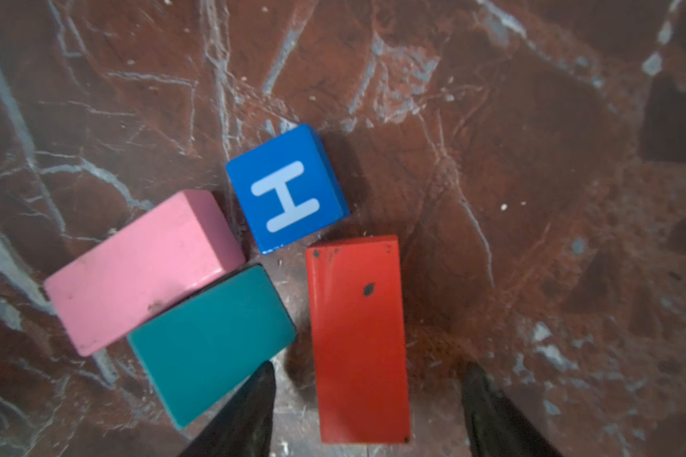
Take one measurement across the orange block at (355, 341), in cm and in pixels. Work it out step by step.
True size ≈ 2.9 cm
Opposite edges: (313, 345), (404, 338)
Apparent size = √((404 − 313)² + (345 − 338)²) = 91 px
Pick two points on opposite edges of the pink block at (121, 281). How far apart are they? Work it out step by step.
True size ≈ 6.3 cm
Opposite edges: (60, 318), (225, 219)
Apparent size = √((225 − 60)² + (318 − 219)²) = 192 px
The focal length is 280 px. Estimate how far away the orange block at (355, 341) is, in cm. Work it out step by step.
Distance = focal length × true size ÷ apparent size = 280 × 2.9 ÷ 91 = 8.9 cm
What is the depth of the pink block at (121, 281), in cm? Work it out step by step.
Distance = focal length × true size ÷ apparent size = 280 × 6.3 ÷ 192 = 9.2 cm
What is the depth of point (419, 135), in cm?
9.7
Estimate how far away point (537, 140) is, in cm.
9.4
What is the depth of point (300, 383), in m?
0.10
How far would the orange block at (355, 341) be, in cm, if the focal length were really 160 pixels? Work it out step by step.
Distance = focal length × true size ÷ apparent size = 160 × 2.9 ÷ 91 = 5.1 cm
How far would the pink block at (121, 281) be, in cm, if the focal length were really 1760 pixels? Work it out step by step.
Distance = focal length × true size ÷ apparent size = 1760 × 6.3 ÷ 192 = 57.8 cm
